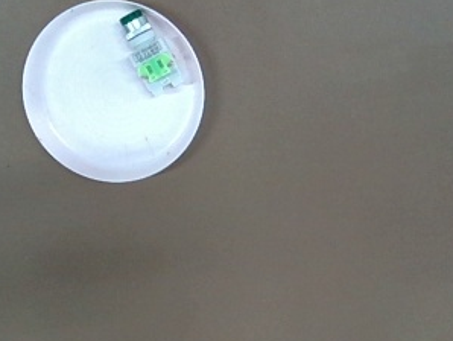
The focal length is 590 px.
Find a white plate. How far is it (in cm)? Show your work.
Position in the image: (91, 111)
Opposite edges: (23, 91), (204, 91)
Size in pixels = 204 - 23 = 181 px
Physical size ≈ 18.5 cm
Distance from the camera = focal length × physical size / size in pixels = 590 × 18.5 / 181 = 60.3 cm
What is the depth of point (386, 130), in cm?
60.8
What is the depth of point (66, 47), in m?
0.602
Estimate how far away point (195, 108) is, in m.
0.603
